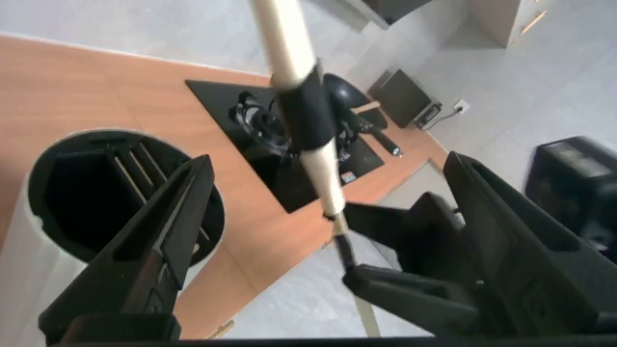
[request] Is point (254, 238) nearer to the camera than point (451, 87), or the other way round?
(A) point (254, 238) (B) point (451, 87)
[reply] A
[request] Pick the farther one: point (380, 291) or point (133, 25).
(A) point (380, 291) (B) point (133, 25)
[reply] B
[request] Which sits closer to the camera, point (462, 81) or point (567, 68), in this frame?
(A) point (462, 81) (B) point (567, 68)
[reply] B
